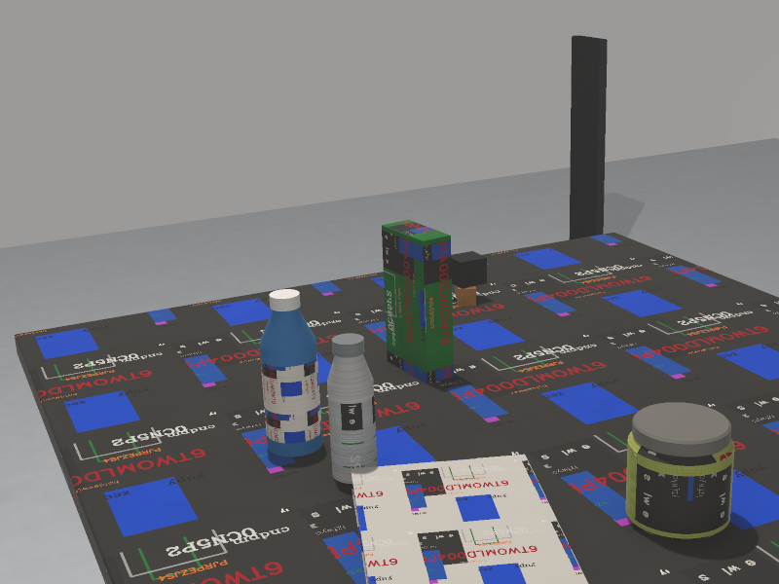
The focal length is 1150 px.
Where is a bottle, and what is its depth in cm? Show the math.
Position in the image: (351, 408)
Edges: (347, 334), (354, 467)
Size in the image = √((354 − 347)² + (467 − 334)²) = 133 px
Physical size ≈ 12.8 cm
Depth = focal length × physical size / size in the image = 1150 × 12.8 / 133 = 110.7 cm
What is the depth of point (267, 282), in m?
4.656
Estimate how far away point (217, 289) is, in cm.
459.7
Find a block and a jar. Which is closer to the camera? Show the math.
Block: pixel (468, 270), depth ≈ 155.3 cm
Jar: pixel (680, 471), depth ≈ 94.6 cm
Compare the depths: 94.6 < 155.3
Answer: jar
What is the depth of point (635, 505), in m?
0.985
